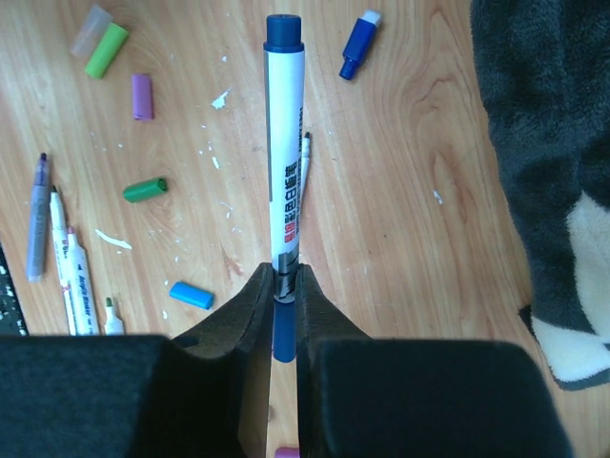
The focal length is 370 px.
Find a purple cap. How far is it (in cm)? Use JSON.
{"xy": [140, 81], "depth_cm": 25.9}
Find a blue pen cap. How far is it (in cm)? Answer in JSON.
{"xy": [200, 298], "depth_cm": 27.1}
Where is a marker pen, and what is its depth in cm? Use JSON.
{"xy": [284, 50], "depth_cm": 9.1}
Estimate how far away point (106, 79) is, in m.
0.27
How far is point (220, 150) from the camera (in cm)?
26.2
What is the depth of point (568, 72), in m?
0.13
